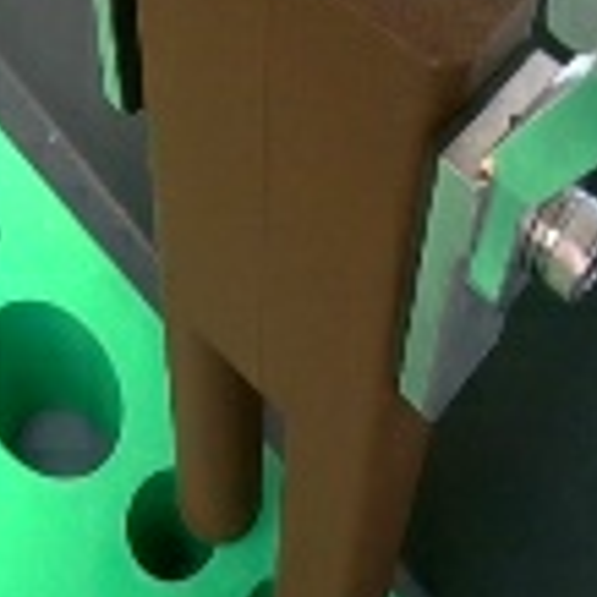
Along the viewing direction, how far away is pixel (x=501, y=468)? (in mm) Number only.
251
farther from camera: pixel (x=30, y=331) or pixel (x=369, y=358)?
pixel (x=30, y=331)
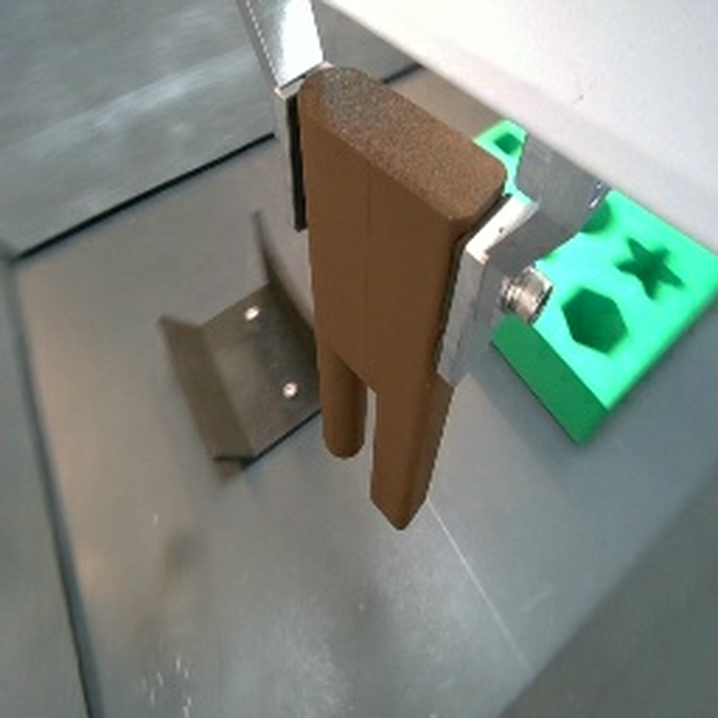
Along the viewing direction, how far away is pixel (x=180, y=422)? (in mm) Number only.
372
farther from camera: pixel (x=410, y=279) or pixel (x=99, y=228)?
pixel (x=99, y=228)
